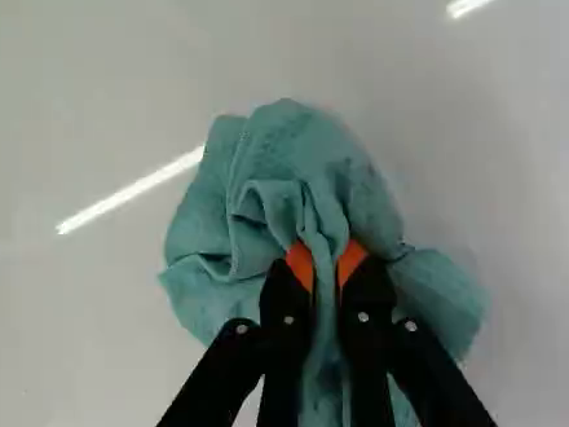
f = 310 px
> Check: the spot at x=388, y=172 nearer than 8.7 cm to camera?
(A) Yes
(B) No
(B)
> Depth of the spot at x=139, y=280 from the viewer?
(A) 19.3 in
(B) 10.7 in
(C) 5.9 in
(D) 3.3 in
(B)
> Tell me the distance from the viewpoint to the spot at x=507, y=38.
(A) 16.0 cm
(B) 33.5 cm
(A)
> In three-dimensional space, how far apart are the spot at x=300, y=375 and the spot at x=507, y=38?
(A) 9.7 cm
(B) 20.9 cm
(B)
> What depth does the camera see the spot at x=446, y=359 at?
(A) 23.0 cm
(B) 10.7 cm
(B)
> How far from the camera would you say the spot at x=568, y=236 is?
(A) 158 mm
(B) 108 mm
(A)
